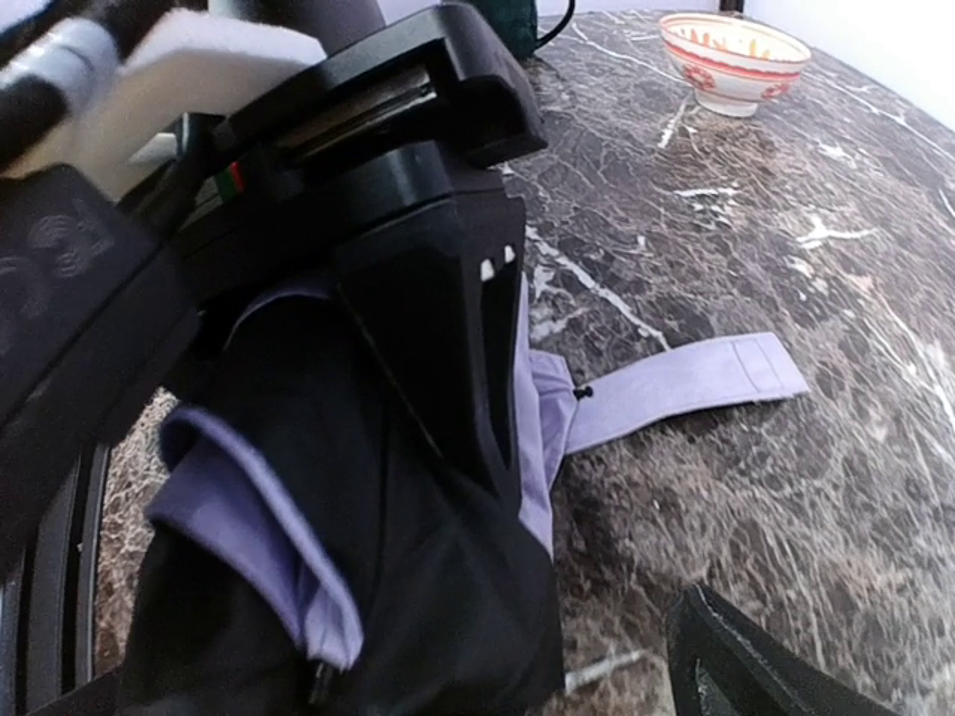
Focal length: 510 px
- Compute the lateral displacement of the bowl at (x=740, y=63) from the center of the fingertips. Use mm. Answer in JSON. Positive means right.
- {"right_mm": 177}
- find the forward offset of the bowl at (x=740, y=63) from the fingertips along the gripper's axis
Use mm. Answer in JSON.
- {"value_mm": 253}
